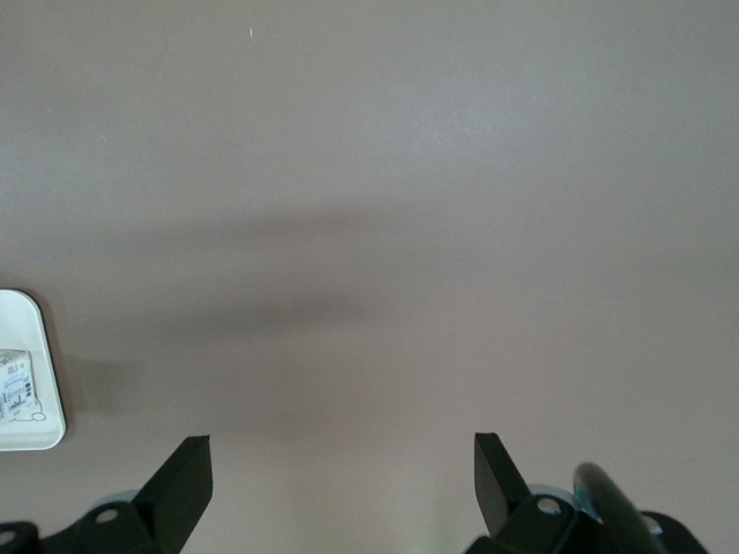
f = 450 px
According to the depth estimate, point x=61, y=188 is 51.5 cm from the camera.
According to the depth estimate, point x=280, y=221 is 51.9 cm from the camera.
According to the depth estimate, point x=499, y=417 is 57.7 cm from the camera.
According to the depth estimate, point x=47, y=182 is 51.3 cm from the camera.
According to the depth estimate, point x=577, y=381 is 56.2 cm from the camera.
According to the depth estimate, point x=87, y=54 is 47.8 cm from the camera.
